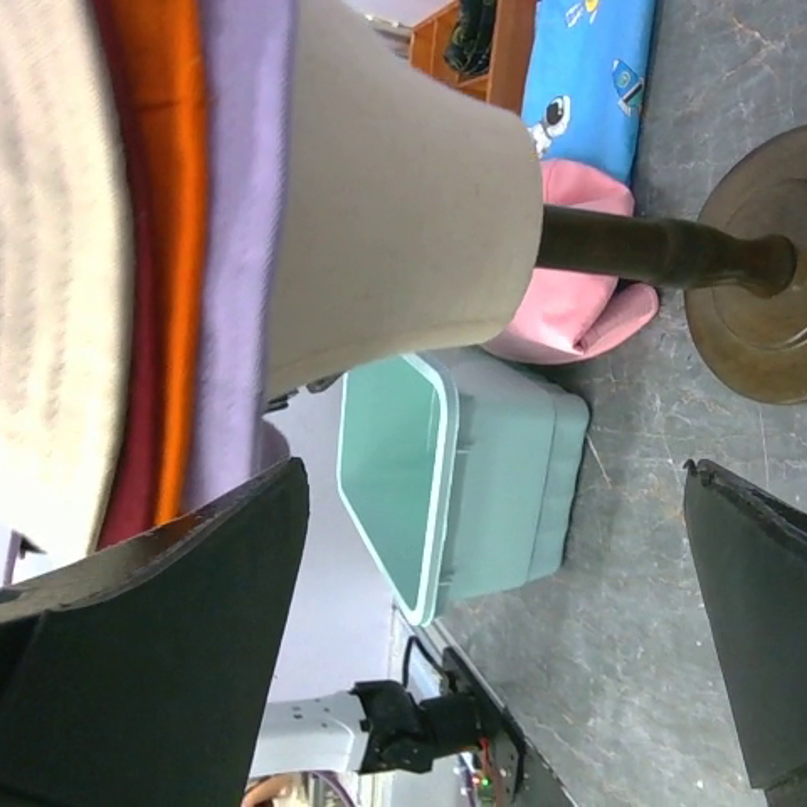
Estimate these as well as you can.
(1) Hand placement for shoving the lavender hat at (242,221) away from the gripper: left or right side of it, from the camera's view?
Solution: right
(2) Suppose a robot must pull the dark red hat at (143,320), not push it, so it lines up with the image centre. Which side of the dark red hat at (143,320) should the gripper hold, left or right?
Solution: right
